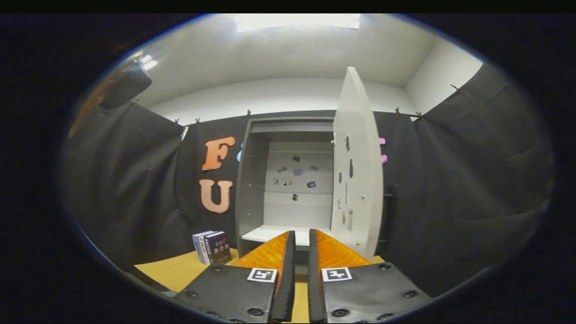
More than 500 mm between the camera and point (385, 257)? yes
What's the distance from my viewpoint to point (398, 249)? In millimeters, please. 816
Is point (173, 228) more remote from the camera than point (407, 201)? yes
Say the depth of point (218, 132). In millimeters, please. 1463
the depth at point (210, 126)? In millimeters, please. 1519
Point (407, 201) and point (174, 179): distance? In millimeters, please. 2022
